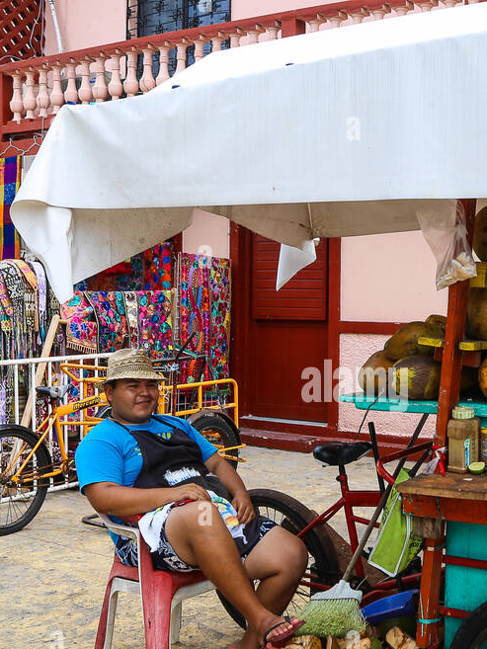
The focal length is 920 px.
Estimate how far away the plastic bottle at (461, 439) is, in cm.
363.3
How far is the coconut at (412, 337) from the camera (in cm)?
408.2
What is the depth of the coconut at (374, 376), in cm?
393.9
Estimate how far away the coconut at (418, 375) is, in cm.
382.2
